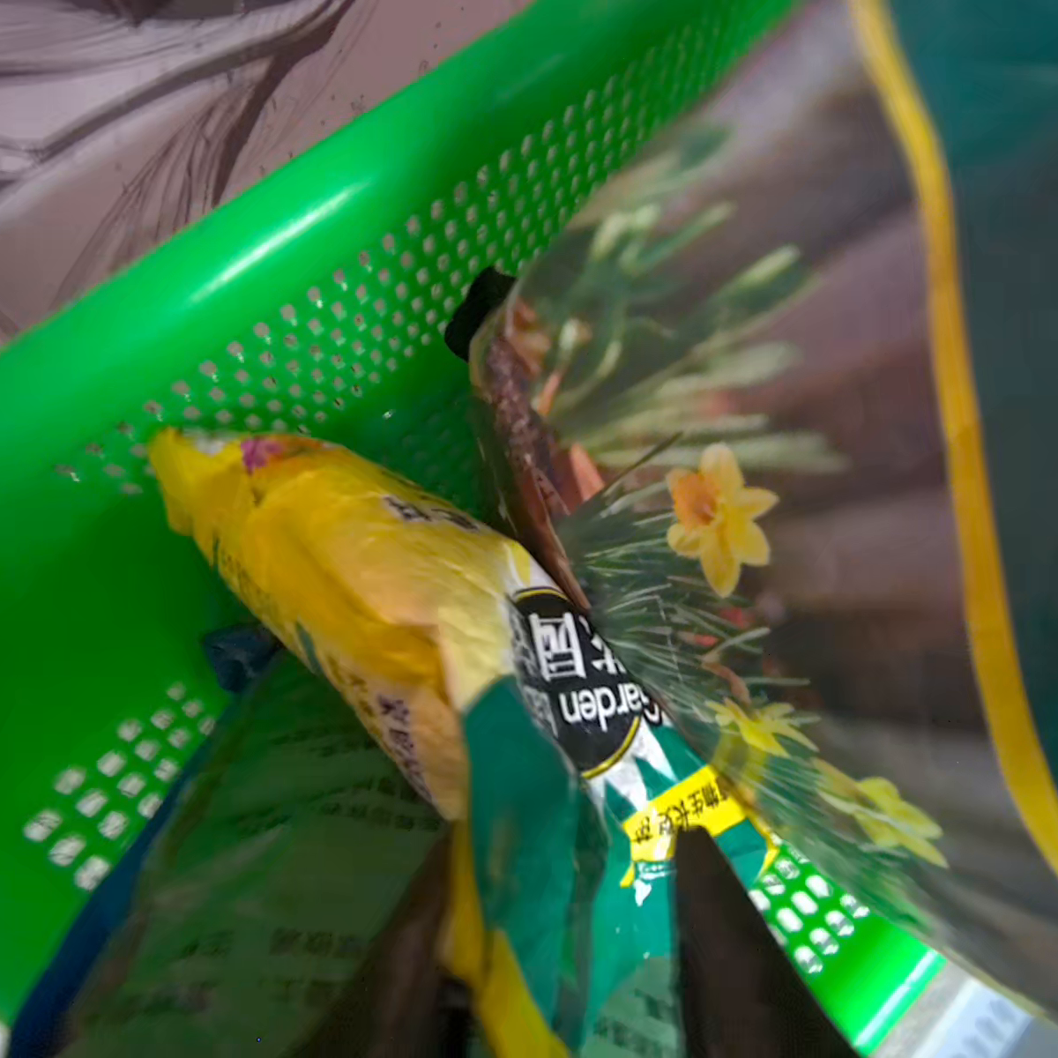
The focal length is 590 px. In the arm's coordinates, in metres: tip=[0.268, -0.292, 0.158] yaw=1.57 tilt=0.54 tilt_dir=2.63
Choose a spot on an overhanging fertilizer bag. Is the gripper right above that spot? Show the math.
Overhanging fertilizer bag: pixel (969, 420)
Going straight down, the gripper lands at: (476, 654)
Gap right in the image: about 0.025 m
Gap up in the image: about 0.059 m
Image right, in the arm's axes = (cos(yaw), sin(yaw)) = (cos(1.57), sin(1.57)) = (0.001, 1.000)
Image up, in the arm's axes = (-sin(yaw), cos(yaw)) = (-1.000, 0.001)
Move = gap right * image right + gap up * image up = 0.025 * (0.001, 1.000) + 0.059 * (-1.000, 0.001) = (-0.059, 0.025) m
Target = tip + move = (0.268, -0.292) + (-0.059, 0.025) = (0.209, -0.267) m
Length of the move = sqrt((-0.059)^2 + 0.025^2) = 0.064 m
Lined up (within 0.02 m)? 0.064 >= 0.02, so no
